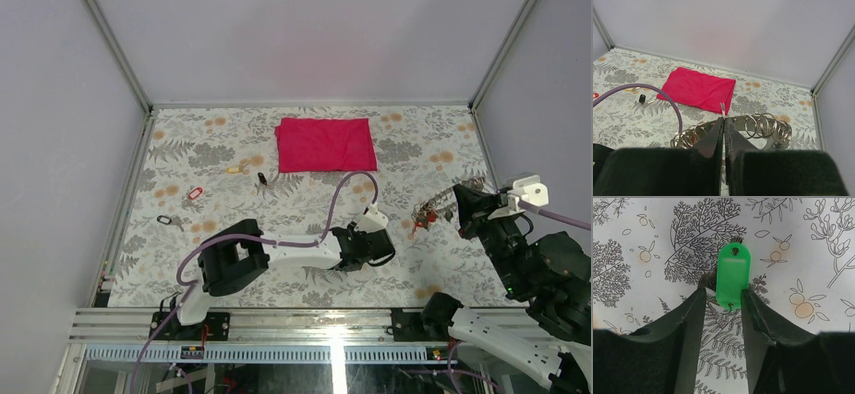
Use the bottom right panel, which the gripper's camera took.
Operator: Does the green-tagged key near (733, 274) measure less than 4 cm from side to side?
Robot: Yes
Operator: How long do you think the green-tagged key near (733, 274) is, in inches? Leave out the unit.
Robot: 2.0
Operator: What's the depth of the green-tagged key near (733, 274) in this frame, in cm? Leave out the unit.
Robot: 14.4
